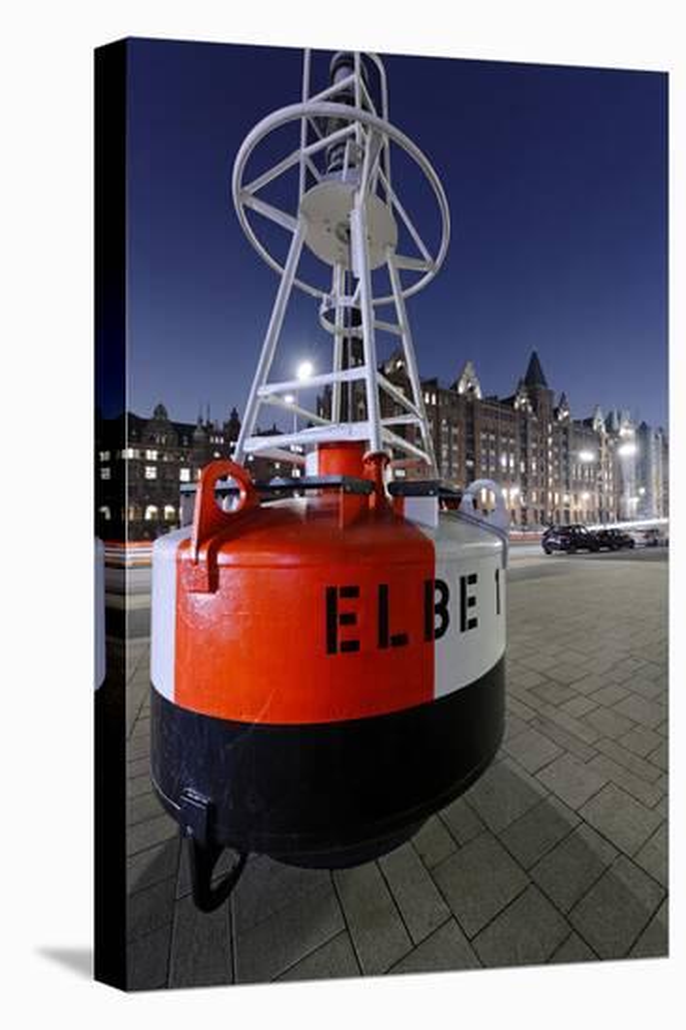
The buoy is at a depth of 7.6ft.
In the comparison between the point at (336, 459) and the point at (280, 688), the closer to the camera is the point at (280, 688).
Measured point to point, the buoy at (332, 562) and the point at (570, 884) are 9.6ft apart.
